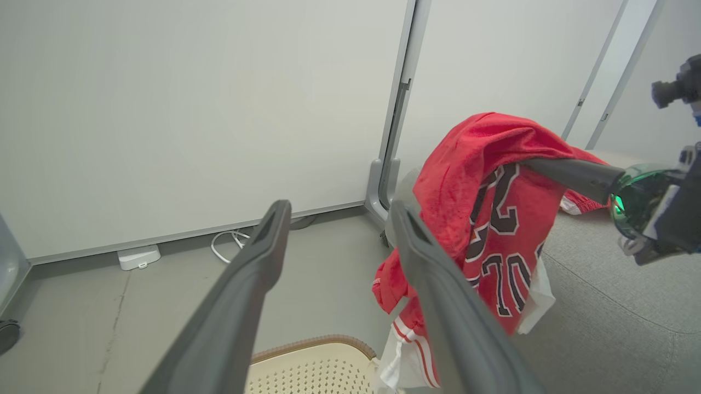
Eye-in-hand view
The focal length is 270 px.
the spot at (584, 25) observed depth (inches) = 41
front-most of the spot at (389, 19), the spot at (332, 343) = spot at (332, 343)
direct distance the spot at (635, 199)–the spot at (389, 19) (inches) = 29
